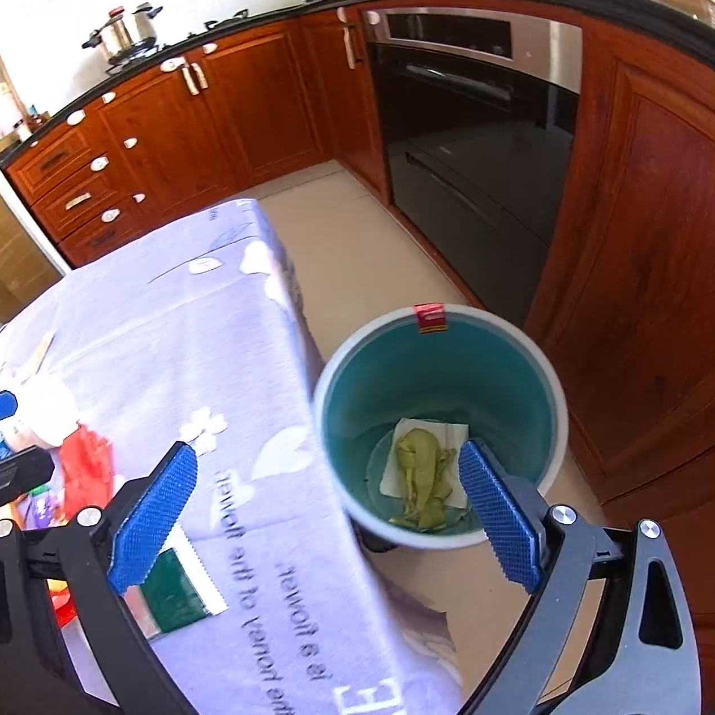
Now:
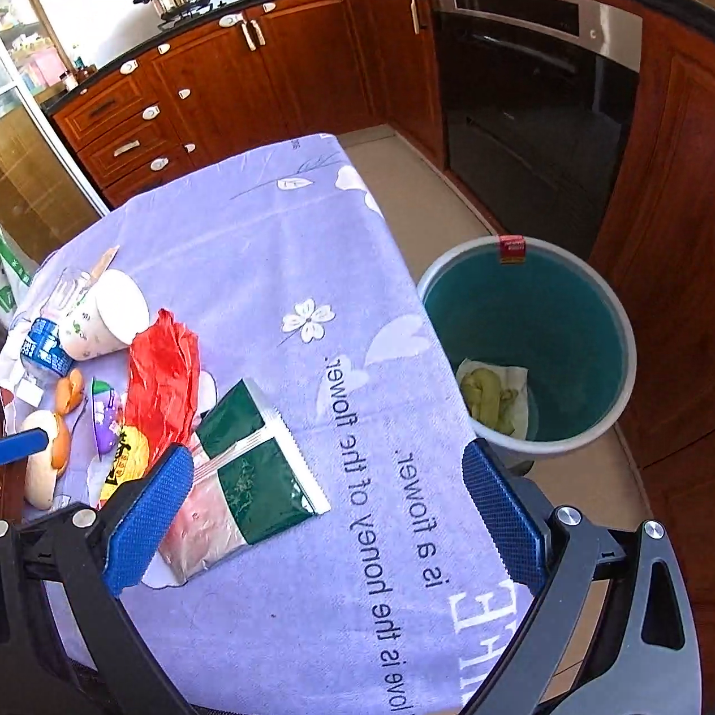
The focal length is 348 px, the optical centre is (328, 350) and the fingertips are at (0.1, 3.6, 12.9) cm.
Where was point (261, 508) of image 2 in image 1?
[168, 605]
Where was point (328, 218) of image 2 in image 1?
[228, 310]
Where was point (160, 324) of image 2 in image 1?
[78, 433]
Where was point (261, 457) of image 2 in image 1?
[165, 563]
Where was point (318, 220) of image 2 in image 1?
[218, 313]
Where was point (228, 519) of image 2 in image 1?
[147, 611]
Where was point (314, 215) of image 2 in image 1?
[216, 306]
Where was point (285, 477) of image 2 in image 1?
[185, 582]
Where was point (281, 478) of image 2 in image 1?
[182, 582]
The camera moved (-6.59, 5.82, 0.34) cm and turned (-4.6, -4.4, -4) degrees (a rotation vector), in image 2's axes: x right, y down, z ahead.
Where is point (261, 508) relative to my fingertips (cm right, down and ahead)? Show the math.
In image 1: (168, 605)
Lens distortion: too large to triangulate
Estimated depth ≈ 18.8 cm
Right of the camera ≈ -4.0 cm
Down from the camera ≈ 9.4 cm
From the fingertips = (right, down, depth) − fingertips = (-4.0, 9.4, 18.8) − (0.1, 3.6, 12.9) = (-4.1, 5.8, 5.9) cm
Between the fingers? no
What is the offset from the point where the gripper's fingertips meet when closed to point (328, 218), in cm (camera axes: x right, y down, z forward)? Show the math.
In image 1: (228, 310)
Lens distortion: small
Without the rotation = (228, 310) rotated by (4.6, 4.4, 4) degrees = (259, 276)
Parallax in x = 259 − 328 = -69 px
Pixels from centre = 259 − 328 = -69 px
Depth = (focal length × move right − pixels from centre × move ahead) ÷ parallax = (348 × (-6.59) − (-69) × 0.34) ÷ (-69) = (-2293.32 − (-23.46)) ÷ (-69) = -2269.86 ÷ (-69) = 32.9 cm
Right of the camera ≈ 0.0 cm
Down from the camera ≈ -13.2 cm
From the fingertips = (right, down, depth) − fingertips = (0.0, -13.2, 32.9) − (0.1, 3.6, 12.9) = (-0.1, -16.8, 20.0) cm
Between the fingers? no
